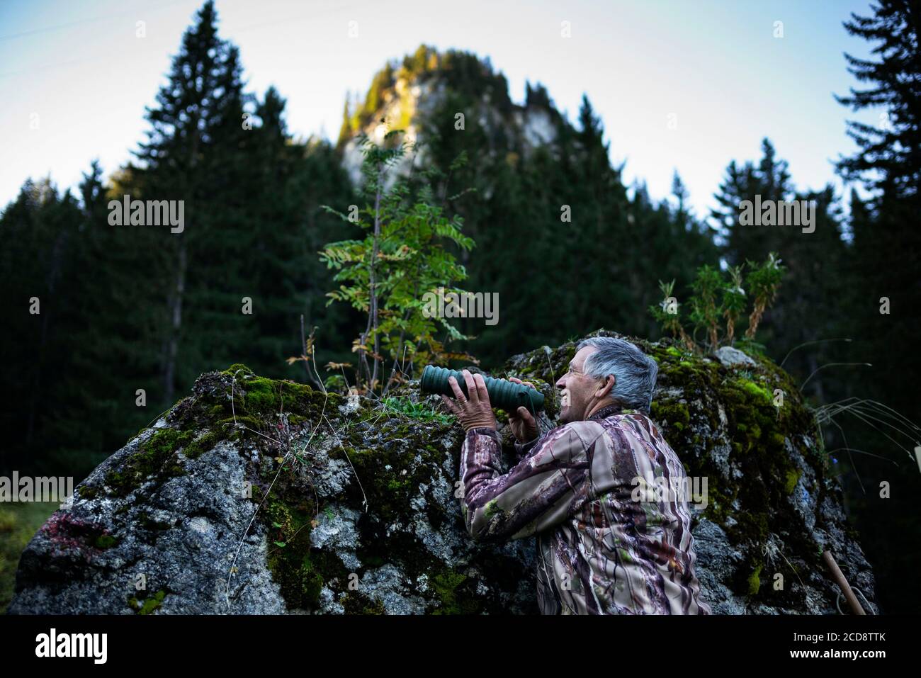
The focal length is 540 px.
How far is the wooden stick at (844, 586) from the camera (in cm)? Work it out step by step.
Edges: (823, 551), (860, 615)
True size ~ 44.1 cm
Size in pixels = sqrt((860 - 823)**2 + (615 - 551)**2) = 74 px
Distance = focal length * true size / size in pixels = 540 * 44.1 / 74 = 321.8 cm
